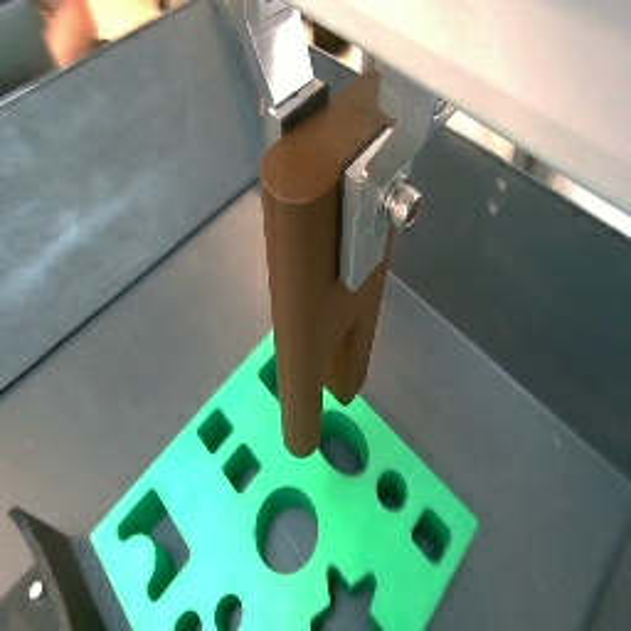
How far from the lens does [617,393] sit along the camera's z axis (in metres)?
0.350

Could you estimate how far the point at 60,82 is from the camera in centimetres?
44.4

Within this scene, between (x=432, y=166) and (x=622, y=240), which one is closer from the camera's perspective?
(x=622, y=240)

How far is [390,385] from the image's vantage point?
0.427 meters

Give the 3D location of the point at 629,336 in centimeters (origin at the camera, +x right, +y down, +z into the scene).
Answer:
(27.8, 1.4, 33.0)

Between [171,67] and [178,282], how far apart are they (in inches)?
8.56

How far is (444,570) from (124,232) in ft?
1.535

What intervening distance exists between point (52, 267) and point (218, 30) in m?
0.329

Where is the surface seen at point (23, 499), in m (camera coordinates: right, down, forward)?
(-0.293, 0.142, 0.392)

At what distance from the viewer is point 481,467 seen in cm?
38.1

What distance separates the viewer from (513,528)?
13.96 inches

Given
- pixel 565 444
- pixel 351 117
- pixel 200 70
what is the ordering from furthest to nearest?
pixel 200 70 > pixel 565 444 > pixel 351 117

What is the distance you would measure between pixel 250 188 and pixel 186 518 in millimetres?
381

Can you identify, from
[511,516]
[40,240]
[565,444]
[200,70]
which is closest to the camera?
[511,516]

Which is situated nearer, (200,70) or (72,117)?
(72,117)

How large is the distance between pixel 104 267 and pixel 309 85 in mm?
453

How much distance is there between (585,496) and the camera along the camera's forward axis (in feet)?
1.193

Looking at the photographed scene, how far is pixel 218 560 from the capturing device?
0.310m

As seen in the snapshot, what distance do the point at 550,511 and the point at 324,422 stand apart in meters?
0.222

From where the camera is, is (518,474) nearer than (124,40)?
Yes

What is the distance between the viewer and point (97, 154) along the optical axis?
477mm

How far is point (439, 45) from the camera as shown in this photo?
7.0 cm

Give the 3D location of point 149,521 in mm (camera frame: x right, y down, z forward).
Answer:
(-148, 144, 355)
